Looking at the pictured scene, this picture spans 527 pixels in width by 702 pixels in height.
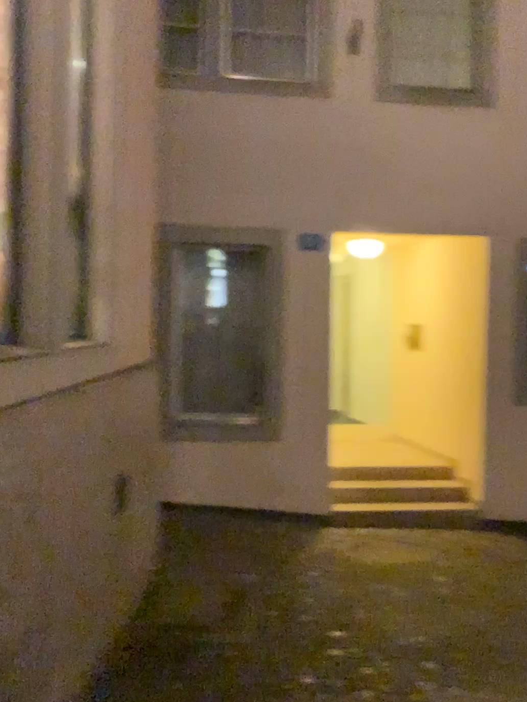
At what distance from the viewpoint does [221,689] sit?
145 inches

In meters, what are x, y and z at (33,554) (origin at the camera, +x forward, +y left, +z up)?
(2.76, 0.75, -0.66)

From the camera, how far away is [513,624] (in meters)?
4.71

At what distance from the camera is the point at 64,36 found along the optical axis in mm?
3443

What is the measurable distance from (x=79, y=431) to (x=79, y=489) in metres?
0.24

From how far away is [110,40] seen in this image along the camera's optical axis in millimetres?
4403

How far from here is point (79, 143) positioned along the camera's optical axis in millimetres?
3958

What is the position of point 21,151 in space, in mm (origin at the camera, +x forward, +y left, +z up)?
(3069, 895, 743)

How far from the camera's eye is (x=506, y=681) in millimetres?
3869

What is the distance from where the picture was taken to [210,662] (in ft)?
13.1

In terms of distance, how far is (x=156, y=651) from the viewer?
4.09 m

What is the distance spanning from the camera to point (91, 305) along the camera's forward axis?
13.1 ft

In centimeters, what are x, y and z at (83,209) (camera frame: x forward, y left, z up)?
(395, 86, 68)
